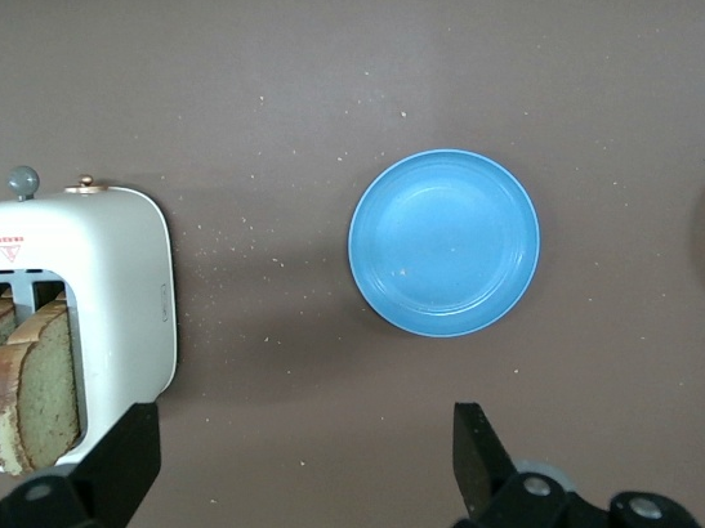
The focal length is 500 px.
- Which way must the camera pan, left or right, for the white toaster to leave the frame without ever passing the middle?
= right
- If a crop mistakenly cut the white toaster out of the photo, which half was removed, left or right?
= left
